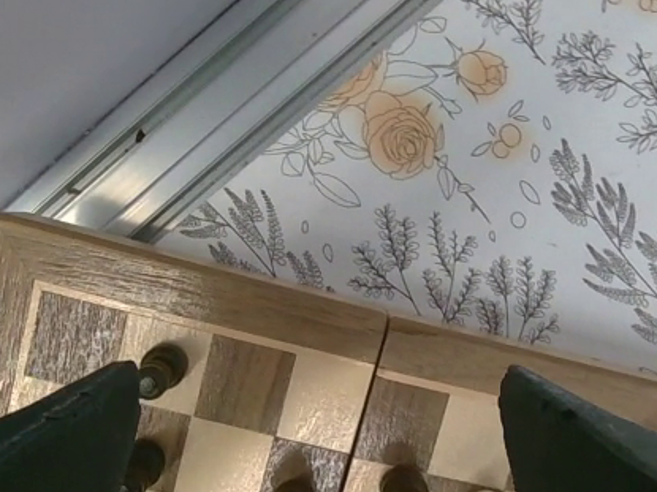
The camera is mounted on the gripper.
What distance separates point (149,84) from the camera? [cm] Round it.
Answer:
28 centimeters.
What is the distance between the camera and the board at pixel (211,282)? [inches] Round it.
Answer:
8 inches.
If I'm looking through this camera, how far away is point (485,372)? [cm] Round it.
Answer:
22 centimeters.
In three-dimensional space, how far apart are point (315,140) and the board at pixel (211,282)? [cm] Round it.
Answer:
7 centimeters.
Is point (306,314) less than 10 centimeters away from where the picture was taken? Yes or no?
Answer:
No.
